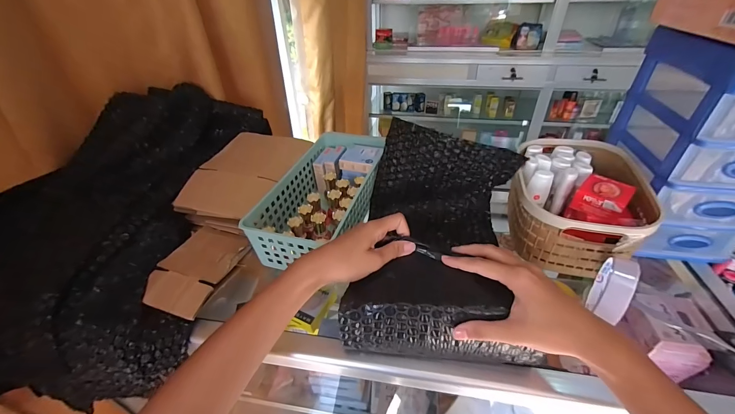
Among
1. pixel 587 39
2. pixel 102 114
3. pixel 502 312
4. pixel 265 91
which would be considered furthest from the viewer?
pixel 587 39

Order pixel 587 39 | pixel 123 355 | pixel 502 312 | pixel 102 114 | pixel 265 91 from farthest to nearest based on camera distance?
1. pixel 587 39
2. pixel 265 91
3. pixel 102 114
4. pixel 123 355
5. pixel 502 312

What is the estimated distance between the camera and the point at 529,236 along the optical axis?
426 millimetres

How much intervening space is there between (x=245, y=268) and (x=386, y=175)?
0.856ft

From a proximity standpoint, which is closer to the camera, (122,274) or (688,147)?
(688,147)

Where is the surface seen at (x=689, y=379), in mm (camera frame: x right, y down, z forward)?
(449, 240, 435)

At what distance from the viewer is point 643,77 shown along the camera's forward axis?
1.466ft

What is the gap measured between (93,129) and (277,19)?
772 mm

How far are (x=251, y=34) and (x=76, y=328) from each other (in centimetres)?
62.7

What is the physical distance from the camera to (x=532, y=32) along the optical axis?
158.8 cm

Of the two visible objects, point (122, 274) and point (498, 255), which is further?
point (122, 274)

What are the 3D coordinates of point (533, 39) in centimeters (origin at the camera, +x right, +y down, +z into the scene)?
(84.9, -85.6, 159.2)

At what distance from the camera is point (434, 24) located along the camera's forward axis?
1.840m

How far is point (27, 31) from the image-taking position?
0.421 m

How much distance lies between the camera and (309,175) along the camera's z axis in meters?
0.572

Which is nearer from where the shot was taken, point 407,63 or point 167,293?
point 167,293

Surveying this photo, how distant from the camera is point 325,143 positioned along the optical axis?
616mm

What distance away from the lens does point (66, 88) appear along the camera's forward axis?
1.613 feet

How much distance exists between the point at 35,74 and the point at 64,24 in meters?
0.085

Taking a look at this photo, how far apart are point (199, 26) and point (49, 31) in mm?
211

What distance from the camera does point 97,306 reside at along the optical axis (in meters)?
0.390

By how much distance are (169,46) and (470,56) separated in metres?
1.543

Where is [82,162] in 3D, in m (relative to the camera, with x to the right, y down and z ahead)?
(-0.471, -0.073, 0.516)
